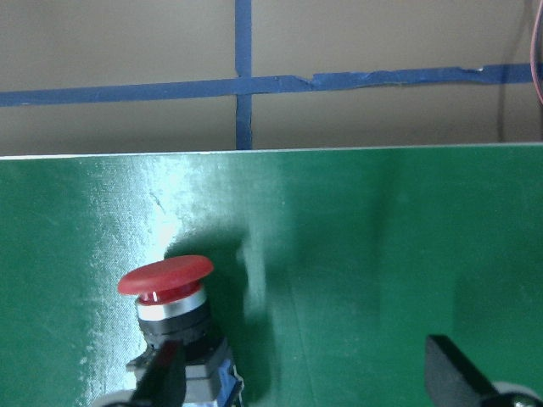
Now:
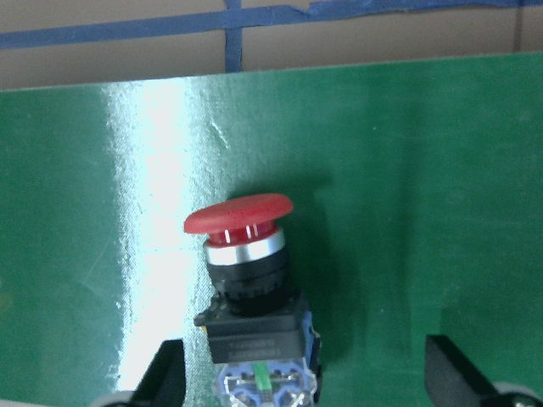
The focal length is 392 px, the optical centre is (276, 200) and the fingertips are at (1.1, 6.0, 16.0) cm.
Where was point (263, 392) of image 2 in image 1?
out of view
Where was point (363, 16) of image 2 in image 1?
[362, 88]
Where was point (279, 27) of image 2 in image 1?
[285, 95]
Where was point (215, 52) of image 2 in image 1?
[227, 115]
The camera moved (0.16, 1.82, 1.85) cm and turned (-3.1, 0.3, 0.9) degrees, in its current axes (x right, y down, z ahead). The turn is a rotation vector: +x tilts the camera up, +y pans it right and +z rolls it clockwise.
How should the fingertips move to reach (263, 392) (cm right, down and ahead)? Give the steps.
Match in image 1: out of view, so can't triangulate
Estimated depth ≈ 14.1 cm
Right of the camera = (x - centre x) · depth / focal length = (263 - 276) · 14.1 / 392 = -0.5 cm
Down from the camera = (y - centre y) · depth / focal length = (392 - 200) · 14.1 / 392 = 6.9 cm
From the fingertips = (right, down, depth) - fingertips = (-0.5, 6.9, 14.1) - (1.1, 6.0, 16.0) = (-1.6, 0.9, -1.9) cm
Would the fingertips close on that exact spot? yes
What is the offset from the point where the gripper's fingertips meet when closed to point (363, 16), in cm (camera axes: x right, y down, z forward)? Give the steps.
Match in image 1: (362, 88)
Lens distortion: small
With the camera's turn undone = (362, 88) rotated by (3.1, -0.3, -0.9) degrees = (359, 63)
Shift in y = 63 - 16 = 47 px
Pixels from centre = 63 - 200 = -137 px
Depth = (focal length · move down - pixels from centre · move ahead) / shift = (392 · 1.82 - (-137) · 1.85) / 47 = (713.44 - (-253.45)) / 47 = 966.89 / 47 = 20.6 cm
Right of the camera = (x - centre x) · depth / focal length = (363 - 276) · 20.6 / 392 = 4.6 cm
Down from the camera = (y - centre y) · depth / focal length = (16 - 200) · 20.6 / 392 = -9.7 cm
From the fingertips = (right, down, depth) - fingertips = (4.6, -9.7, 20.6) - (1.1, 6.0, 16.0) = (3.5, -15.7, 4.6) cm
Would the fingertips close on that exact spot? no
